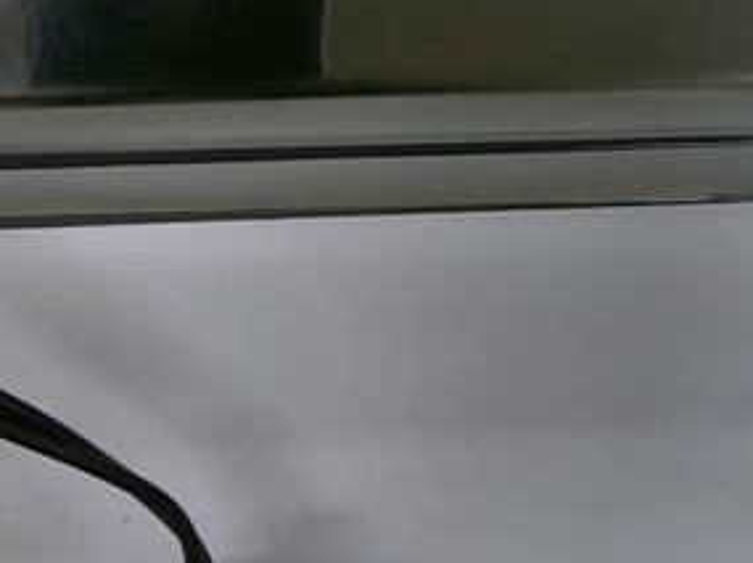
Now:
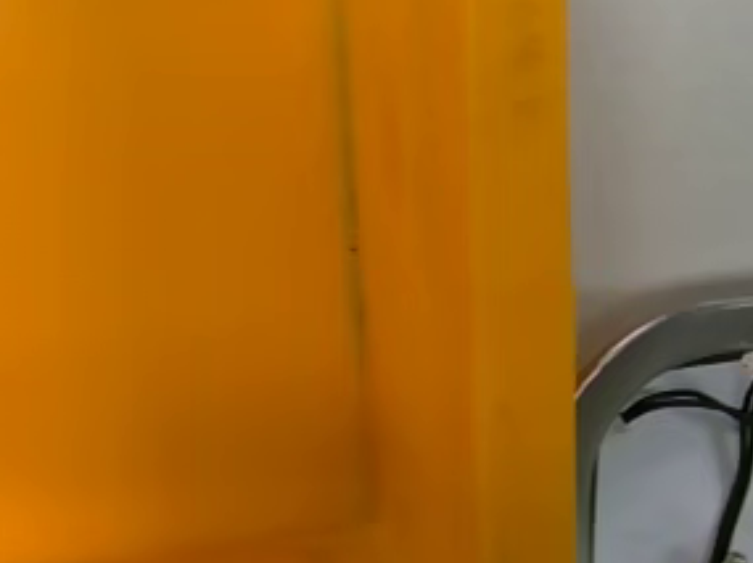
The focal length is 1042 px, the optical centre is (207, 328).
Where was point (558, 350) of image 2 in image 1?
out of view
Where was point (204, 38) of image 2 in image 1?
out of view
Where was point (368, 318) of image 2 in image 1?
out of view
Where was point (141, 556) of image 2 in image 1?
out of view
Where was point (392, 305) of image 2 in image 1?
out of view
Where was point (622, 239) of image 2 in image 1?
out of view
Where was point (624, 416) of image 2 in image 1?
out of view
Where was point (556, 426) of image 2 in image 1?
out of view
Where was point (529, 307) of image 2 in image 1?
out of view
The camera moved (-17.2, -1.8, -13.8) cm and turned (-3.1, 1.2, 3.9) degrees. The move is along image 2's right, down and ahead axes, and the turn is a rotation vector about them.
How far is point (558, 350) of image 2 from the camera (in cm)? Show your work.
Same point in image 1: out of view, so can't triangulate
Depth by eye ≈ 16.3 cm
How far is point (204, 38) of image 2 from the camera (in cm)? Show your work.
Same point in image 1: out of view, so can't triangulate
Depth by eye ≈ 20.9 cm
